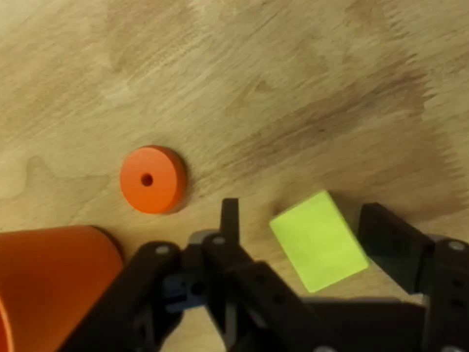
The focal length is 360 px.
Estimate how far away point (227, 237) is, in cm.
12.6
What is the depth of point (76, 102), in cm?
21.6
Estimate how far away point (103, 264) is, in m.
0.193
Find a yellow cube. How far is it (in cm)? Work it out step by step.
Location: (318, 241)
Edges: (296, 204), (340, 279)
Apparent size = sqrt((340 - 296)^2 + (279 - 204)^2) = 87 px
True size: about 3.6 cm
Depth = focal length * true size / apparent size = 360 * 3.6 / 87 = 14.9 cm
